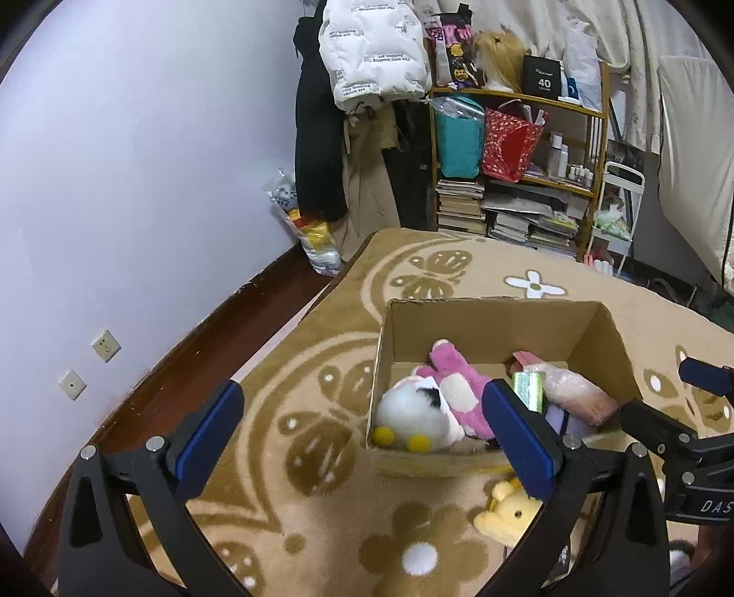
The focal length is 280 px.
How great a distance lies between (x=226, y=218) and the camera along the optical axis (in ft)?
3.132

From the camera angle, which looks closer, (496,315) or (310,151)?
(496,315)

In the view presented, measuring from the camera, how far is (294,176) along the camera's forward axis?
1.060m

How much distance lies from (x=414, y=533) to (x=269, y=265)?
118.4 centimetres

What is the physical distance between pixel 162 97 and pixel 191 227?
491 millimetres

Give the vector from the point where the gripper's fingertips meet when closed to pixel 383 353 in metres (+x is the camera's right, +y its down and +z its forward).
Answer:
(0.017, 0.011, 0.105)

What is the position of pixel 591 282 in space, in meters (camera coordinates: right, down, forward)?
(0.434, -0.032, 0.409)

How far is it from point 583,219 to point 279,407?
4.081 feet

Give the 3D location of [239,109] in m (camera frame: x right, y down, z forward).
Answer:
(-0.461, -0.708, 0.810)

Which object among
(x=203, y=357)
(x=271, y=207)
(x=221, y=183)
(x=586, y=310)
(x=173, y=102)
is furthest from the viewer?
(x=271, y=207)

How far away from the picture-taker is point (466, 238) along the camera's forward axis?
57.2 centimetres

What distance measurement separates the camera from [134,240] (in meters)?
0.670

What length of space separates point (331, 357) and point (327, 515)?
207 mm

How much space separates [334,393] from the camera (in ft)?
1.089

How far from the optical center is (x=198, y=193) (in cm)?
81.7

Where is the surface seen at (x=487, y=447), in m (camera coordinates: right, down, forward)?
(0.128, 0.151, 0.242)

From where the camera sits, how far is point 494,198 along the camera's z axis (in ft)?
3.341

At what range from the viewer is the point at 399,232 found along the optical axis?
0.656m

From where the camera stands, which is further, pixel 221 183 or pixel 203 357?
pixel 203 357

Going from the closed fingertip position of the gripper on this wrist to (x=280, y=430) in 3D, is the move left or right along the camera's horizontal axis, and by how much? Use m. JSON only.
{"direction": "left", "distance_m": 0.097}

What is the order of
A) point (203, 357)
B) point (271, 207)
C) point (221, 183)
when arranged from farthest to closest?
point (271, 207), point (203, 357), point (221, 183)

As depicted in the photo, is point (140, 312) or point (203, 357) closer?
point (140, 312)

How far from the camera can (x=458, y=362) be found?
26.4 cm

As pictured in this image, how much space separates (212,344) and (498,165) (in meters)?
1.292

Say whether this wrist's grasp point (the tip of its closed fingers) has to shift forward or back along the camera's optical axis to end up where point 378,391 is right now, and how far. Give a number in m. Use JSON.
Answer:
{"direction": "forward", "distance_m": 0.084}

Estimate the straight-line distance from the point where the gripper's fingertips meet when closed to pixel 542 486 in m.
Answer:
0.093

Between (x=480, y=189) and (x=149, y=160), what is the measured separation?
1.180 m
